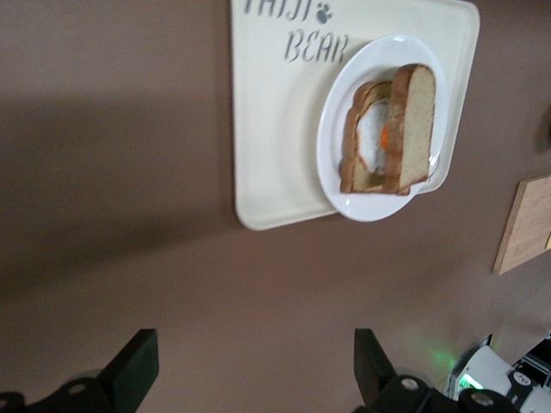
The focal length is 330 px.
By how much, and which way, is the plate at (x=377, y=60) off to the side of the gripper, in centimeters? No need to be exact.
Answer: 13cm right
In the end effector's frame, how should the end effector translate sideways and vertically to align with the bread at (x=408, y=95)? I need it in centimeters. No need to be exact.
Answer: 15cm right, 17cm up
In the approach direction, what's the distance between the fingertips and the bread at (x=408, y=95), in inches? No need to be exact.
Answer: Roughly 8in
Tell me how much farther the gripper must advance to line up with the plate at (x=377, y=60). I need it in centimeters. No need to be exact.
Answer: Roughly 25cm
